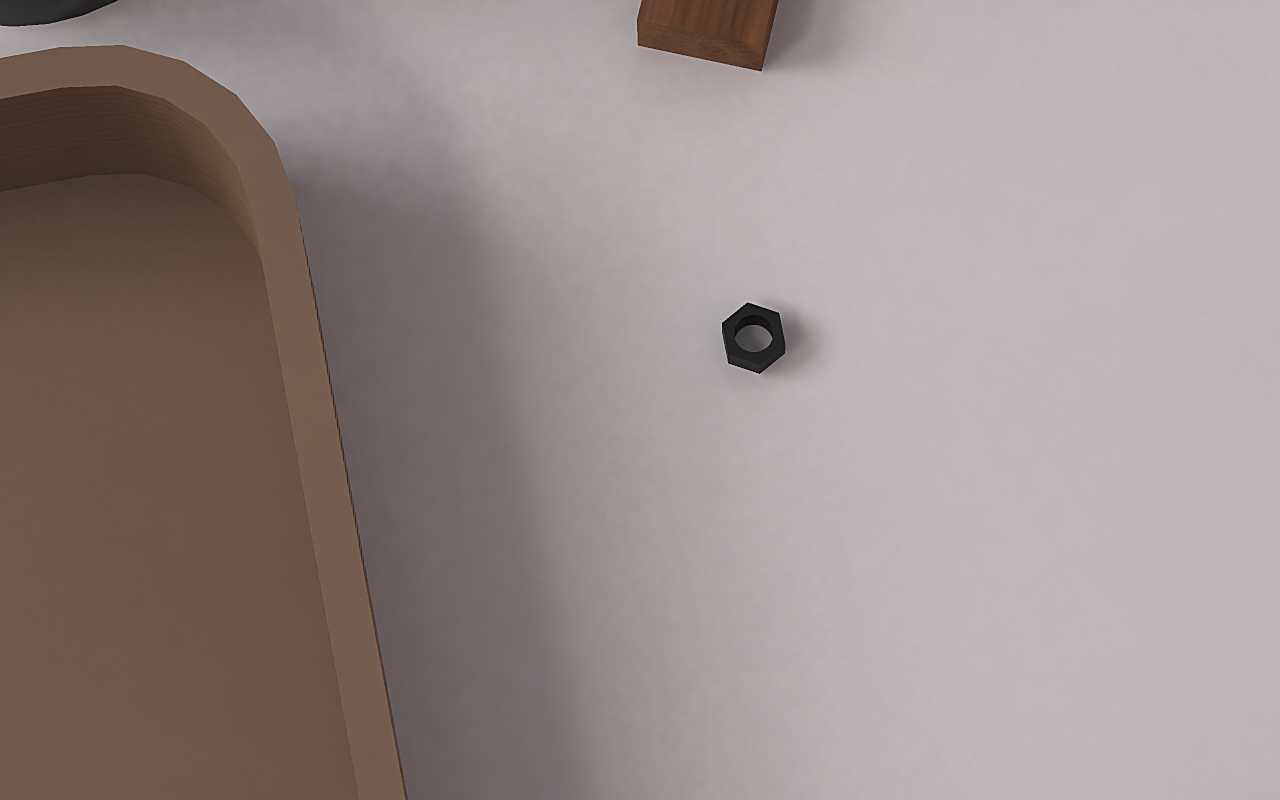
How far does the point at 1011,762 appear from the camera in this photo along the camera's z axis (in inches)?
35.08

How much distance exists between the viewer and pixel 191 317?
2.997ft

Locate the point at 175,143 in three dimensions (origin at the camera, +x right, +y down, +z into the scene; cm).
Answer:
(-7.6, -4.2, 90.2)

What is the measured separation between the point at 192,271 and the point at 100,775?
87 millimetres

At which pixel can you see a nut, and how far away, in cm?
(759, 319), 91.2 cm

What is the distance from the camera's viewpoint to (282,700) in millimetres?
893

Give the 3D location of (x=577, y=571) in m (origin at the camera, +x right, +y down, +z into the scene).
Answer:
(-0.010, 0.028, 0.902)

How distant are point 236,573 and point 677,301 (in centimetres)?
8.6

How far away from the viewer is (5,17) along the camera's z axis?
0.929 meters

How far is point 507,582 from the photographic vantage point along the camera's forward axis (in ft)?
2.958

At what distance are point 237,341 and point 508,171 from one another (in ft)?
0.178

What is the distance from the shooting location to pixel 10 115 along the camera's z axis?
89.0 centimetres

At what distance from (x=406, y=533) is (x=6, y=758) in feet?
0.245

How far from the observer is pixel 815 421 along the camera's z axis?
91.0cm

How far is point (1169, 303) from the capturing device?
3.002ft
